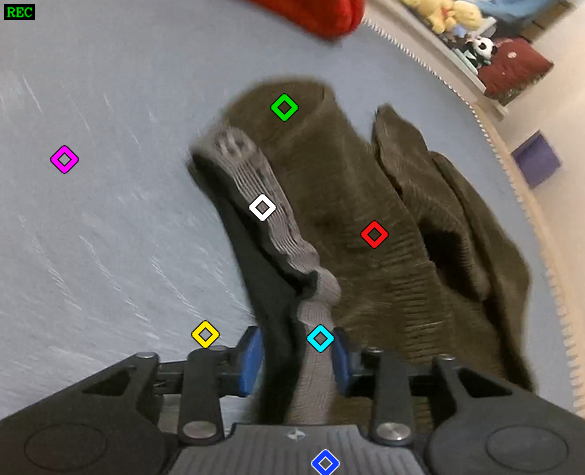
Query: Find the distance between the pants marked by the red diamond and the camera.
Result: 0.313 meters
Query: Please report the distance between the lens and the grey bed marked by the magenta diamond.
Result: 0.221 meters
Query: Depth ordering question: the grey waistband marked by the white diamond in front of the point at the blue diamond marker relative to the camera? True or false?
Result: False
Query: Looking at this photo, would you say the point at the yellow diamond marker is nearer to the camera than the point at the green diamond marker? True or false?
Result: True
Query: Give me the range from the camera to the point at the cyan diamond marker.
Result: 0.233 meters
